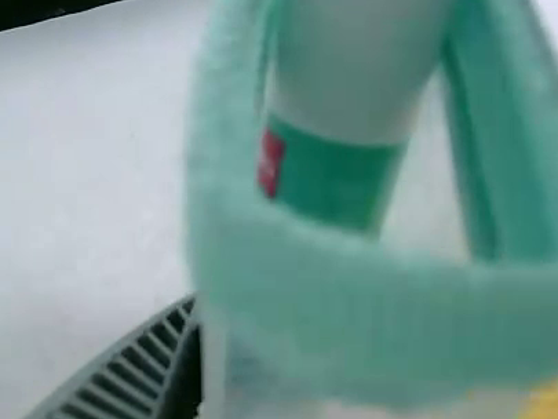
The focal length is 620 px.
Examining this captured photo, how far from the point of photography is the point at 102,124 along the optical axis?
383 millimetres

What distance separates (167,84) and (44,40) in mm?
114

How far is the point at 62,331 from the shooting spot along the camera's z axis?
0.285 m

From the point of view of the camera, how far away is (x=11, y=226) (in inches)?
12.95

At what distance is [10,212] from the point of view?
33.6 centimetres

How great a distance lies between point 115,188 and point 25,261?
6.2cm

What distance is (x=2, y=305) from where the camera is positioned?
0.296 meters

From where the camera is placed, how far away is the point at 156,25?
0.457m

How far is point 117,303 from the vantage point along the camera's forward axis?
29.4cm

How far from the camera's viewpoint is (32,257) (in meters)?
0.315

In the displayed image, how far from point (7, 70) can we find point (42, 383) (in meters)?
0.248

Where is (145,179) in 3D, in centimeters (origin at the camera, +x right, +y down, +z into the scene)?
(-7.6, -1.7, 34.9)

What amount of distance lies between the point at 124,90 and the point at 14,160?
85 mm

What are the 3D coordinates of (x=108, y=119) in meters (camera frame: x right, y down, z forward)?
(-0.108, -0.057, 0.387)
